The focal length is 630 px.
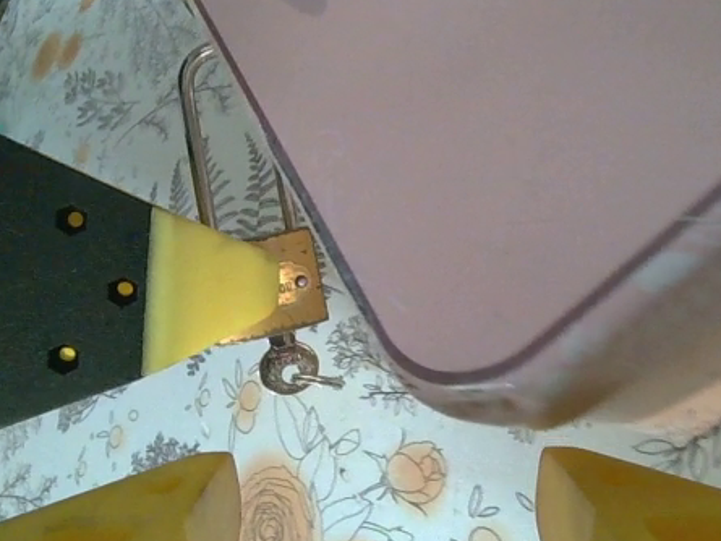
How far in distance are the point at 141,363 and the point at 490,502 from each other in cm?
8.8

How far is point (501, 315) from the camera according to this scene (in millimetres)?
71

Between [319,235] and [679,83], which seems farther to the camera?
[319,235]

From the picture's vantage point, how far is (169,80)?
1.043ft

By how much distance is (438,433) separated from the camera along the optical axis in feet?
0.556

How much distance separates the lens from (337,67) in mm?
103

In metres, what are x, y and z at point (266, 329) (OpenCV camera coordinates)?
(-0.024, 0.015, 0.161)

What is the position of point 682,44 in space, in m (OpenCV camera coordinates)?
(0.035, -0.024, 0.065)

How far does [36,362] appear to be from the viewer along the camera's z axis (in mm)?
127

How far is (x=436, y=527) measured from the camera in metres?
0.163

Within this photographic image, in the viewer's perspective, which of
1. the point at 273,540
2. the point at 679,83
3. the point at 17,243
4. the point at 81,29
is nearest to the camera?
the point at 679,83

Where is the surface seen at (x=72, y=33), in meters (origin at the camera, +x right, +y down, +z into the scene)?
(-0.195, -0.161, 0.424)

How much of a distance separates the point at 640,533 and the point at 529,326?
0.98 inches

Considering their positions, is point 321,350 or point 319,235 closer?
point 319,235

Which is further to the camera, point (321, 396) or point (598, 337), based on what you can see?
point (321, 396)

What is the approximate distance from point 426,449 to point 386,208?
10.1 cm

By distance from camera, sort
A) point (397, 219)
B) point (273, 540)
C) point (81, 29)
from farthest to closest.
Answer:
point (81, 29)
point (273, 540)
point (397, 219)

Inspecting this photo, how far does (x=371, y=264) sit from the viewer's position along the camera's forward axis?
86 mm

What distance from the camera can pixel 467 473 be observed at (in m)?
0.161

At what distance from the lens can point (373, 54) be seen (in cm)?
9.8

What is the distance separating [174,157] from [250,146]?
0.055 meters

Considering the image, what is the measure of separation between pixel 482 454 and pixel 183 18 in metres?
0.272

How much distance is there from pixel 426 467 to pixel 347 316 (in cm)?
5.4
